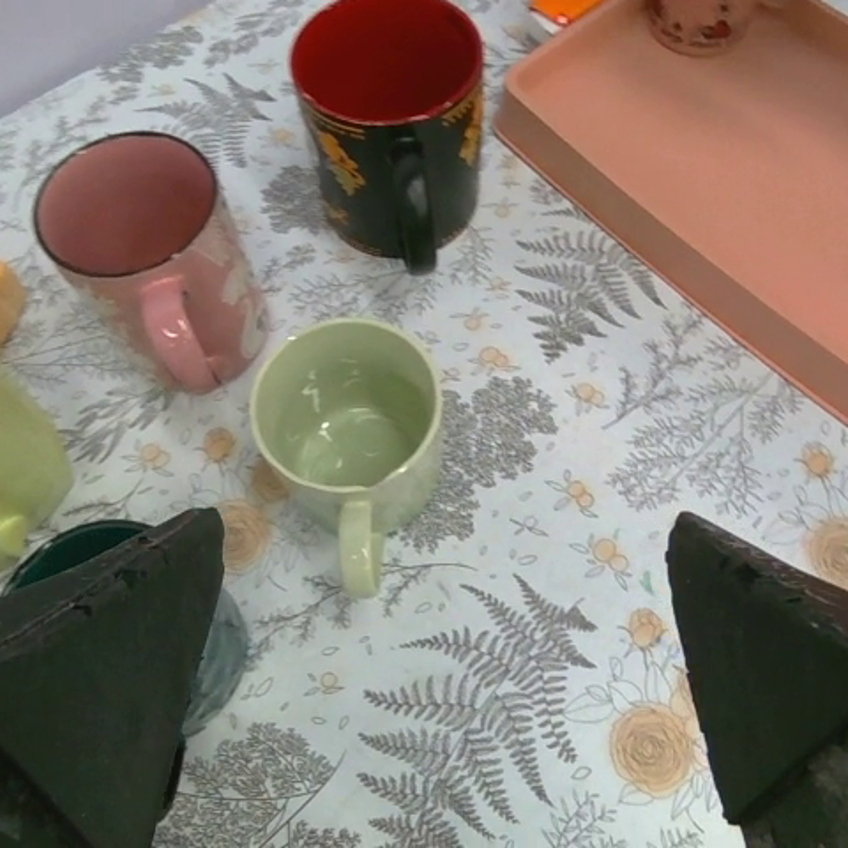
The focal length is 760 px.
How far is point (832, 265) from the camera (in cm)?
46.0
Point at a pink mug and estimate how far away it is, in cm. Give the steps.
Pixel: (136, 237)
Edge pixels: (104, 310), (222, 201)
Size in pixels = sqrt((222 - 104)^2 + (310 - 201)^2) = 161 px
Physical size: about 7.5 cm
Distance = focal length * physical size / size in pixels = 760 * 7.5 / 161 = 35.4 cm
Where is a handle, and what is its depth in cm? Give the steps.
Pixel: (361, 543)
Edge pixels: (357, 498), (366, 597)
Size in pixels = sqrt((366 - 357)^2 + (597 - 498)^2) = 99 px
Physical size: about 4.2 cm
Distance = focal length * physical size / size in pixels = 760 * 4.2 / 99 = 32.2 cm
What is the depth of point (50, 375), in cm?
44.9
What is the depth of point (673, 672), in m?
0.376
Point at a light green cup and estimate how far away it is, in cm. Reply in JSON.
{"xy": [345, 401], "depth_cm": 41.6}
